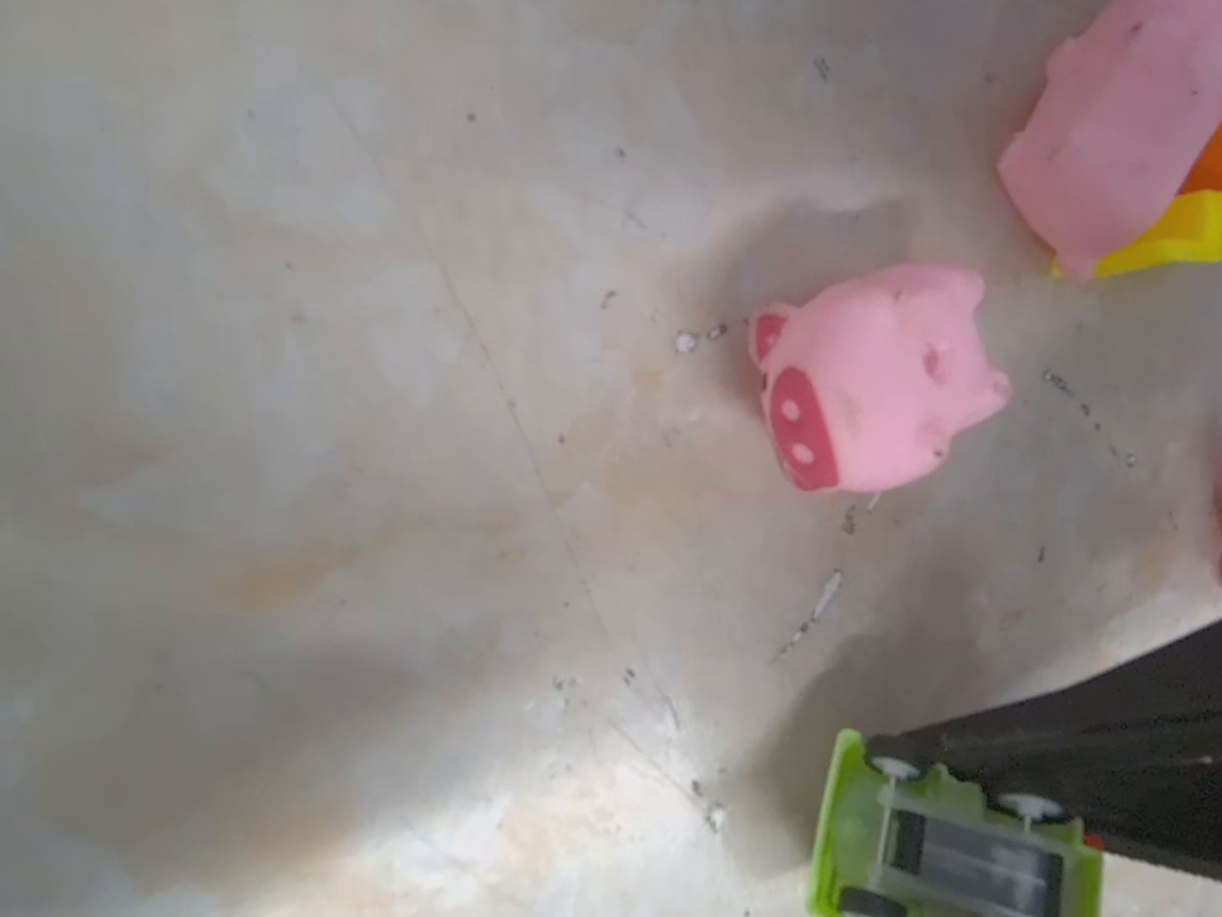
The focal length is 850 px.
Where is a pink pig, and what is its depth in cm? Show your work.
Pixel: (878, 369)
Edges: (857, 278), (908, 482)
Apparent span = √((908 − 857)² + (482 − 278)²) = 210 px
Real span ≈ 2.9 cm
Distance = focal length × real span / apparent span = 850 × 2.9 / 210 = 11.7 cm
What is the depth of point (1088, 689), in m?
0.13
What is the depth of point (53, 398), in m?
0.10
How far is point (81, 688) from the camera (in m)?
0.11
